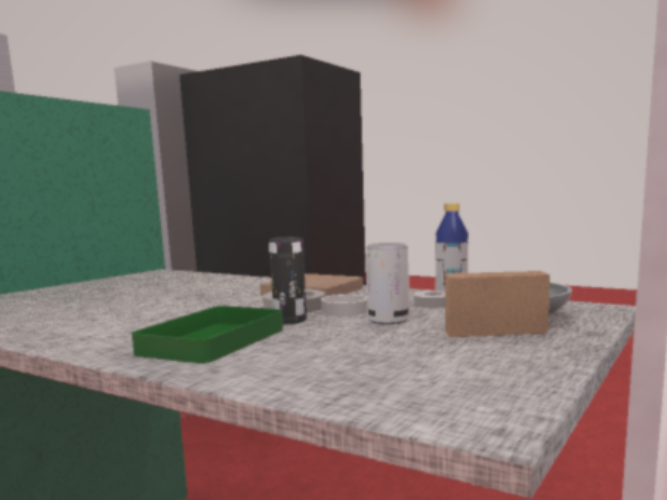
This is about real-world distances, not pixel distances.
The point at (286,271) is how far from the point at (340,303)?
5 inches.
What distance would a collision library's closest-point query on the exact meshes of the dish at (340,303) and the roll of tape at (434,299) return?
3 inches.
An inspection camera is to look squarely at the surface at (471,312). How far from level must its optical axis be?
0 deg.
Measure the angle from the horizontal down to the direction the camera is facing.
6 deg.
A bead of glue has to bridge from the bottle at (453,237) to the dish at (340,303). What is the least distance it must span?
6 inches.
